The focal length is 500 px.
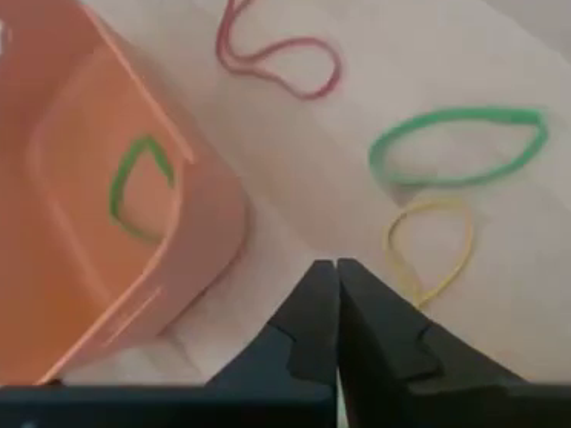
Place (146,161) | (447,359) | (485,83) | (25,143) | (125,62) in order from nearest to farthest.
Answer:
1. (447,359)
2. (485,83)
3. (125,62)
4. (146,161)
5. (25,143)

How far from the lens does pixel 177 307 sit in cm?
25.6

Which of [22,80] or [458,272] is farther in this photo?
[22,80]

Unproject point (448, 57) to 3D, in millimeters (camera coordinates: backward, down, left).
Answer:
(-229, -73, -76)

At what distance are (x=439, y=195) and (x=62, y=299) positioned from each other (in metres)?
0.221

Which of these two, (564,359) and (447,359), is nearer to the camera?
(447,359)

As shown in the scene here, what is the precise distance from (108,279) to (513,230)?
0.749 ft

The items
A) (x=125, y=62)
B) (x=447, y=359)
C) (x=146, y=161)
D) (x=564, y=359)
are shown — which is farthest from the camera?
(x=146, y=161)

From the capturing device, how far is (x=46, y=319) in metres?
0.276

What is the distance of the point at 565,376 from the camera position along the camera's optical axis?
0.194 meters

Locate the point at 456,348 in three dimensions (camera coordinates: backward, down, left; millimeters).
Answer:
(-69, 19, -24)

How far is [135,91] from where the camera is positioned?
315 millimetres

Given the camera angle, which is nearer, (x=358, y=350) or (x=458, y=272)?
(x=358, y=350)

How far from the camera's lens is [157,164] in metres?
0.298

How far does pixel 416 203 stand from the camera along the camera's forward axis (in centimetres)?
22.8

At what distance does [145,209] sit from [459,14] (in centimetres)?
20.0

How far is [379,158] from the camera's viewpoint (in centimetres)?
23.9

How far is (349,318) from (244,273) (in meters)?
0.184

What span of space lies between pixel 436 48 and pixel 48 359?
0.245 meters

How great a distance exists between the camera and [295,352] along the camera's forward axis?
0.220 feet

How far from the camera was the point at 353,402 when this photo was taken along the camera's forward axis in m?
0.087

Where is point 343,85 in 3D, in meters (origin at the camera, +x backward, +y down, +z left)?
(-0.252, -0.066, -0.029)
